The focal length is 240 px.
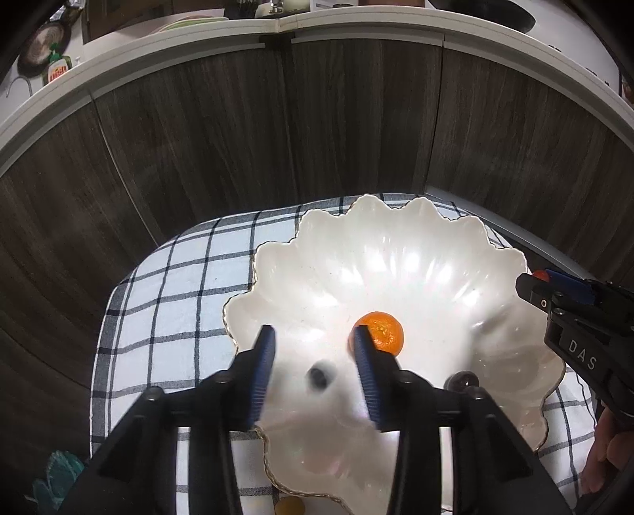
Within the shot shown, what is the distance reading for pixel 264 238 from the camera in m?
0.32

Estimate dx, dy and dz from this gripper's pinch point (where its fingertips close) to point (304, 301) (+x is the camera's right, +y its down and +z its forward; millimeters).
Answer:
(-9, -4, 101)

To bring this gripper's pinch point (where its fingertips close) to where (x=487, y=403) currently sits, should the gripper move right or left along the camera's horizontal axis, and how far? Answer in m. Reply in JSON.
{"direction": "right", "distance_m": 0.057}

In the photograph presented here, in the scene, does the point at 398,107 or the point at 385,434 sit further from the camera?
the point at 398,107

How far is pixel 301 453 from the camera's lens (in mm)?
127

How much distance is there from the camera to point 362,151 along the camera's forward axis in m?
0.52

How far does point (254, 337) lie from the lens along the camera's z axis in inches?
6.97

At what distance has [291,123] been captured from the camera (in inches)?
22.74

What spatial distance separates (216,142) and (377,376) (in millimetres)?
535

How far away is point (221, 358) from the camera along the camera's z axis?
0.21 m

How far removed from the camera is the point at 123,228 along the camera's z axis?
353 mm

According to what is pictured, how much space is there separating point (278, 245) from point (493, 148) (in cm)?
43.6

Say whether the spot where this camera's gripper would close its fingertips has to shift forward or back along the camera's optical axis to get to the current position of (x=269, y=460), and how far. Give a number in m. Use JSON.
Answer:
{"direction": "back", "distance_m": 0.025}

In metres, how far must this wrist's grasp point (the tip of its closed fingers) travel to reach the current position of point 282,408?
0.08

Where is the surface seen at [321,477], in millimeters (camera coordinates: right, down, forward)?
(5, 130, 111)

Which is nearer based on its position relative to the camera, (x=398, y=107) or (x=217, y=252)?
(x=217, y=252)

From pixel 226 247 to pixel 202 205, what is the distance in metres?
0.25

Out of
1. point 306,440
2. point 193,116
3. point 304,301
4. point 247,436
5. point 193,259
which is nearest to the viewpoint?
point 306,440

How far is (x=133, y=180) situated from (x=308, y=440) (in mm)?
470

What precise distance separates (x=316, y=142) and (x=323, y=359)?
55.4 cm

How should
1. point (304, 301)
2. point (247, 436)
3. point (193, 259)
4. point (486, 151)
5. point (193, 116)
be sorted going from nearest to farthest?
point (247, 436) → point (304, 301) → point (193, 259) → point (486, 151) → point (193, 116)

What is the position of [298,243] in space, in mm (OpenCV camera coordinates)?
(-15, -25, 231)

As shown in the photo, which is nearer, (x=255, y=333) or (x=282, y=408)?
(x=282, y=408)

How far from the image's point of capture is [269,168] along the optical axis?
615 mm

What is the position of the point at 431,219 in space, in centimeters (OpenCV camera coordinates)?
(12.8, -5.4, 23.8)

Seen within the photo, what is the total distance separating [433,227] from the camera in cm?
23.9

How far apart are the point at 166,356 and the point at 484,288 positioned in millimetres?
344
